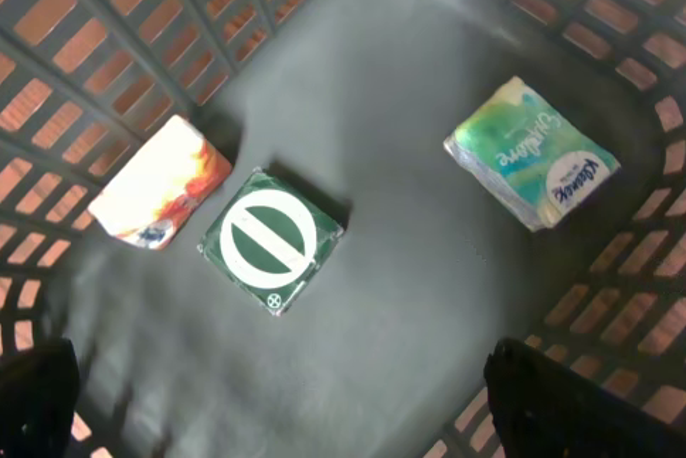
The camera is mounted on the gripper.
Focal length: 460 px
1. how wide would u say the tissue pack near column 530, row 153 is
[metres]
Approximately 0.073 m
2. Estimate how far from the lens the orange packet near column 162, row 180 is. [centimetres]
Approximately 25.1 cm
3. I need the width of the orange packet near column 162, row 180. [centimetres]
Approximately 5.0 cm
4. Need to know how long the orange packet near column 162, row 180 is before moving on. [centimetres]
Approximately 7.3 cm
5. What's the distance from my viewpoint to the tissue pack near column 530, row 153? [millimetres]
Approximately 243 mm
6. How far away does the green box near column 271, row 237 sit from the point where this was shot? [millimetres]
Approximately 263 mm
